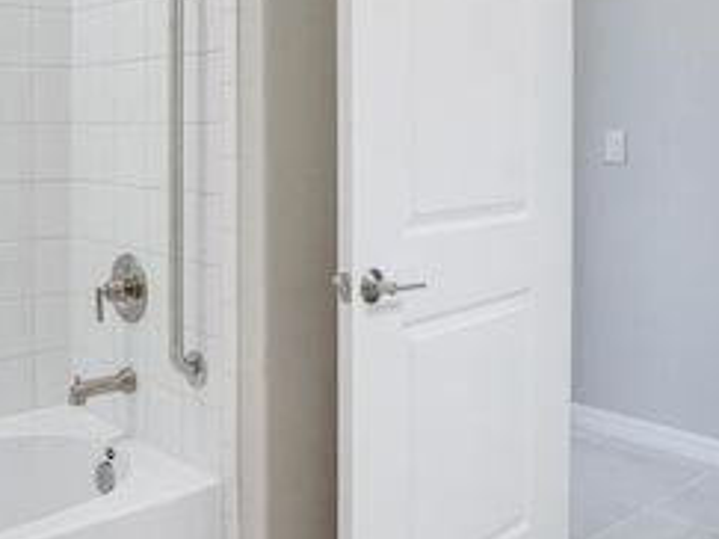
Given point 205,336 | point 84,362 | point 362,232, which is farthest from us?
point 84,362

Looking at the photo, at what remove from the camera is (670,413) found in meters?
3.38

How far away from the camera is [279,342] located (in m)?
1.90

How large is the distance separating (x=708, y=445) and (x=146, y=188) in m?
2.21

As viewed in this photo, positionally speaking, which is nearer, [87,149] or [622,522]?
[87,149]

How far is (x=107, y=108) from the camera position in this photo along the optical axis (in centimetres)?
223

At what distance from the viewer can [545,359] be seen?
2.31 metres

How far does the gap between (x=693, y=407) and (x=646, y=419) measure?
7.7 inches

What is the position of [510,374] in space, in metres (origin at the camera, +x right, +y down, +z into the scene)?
(0.34, 0.23, 2.16)

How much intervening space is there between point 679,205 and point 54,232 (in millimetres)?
2121

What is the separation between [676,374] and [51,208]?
2236 mm

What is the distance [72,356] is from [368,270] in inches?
44.7

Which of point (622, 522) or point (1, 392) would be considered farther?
point (622, 522)

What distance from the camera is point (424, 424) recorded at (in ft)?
6.24

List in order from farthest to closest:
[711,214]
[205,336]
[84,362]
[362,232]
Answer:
[711,214]
[84,362]
[205,336]
[362,232]

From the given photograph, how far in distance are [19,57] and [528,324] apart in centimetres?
146

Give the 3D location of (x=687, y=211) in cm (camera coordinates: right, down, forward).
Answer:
(114, -22, 321)

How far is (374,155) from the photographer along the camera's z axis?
1.69 metres

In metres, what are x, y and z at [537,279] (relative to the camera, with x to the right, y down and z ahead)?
(0.42, 0.01, 2.22)

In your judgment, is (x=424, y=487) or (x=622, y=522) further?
(x=622, y=522)

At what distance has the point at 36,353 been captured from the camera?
2407mm

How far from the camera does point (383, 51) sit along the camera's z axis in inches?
66.0

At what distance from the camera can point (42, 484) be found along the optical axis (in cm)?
229
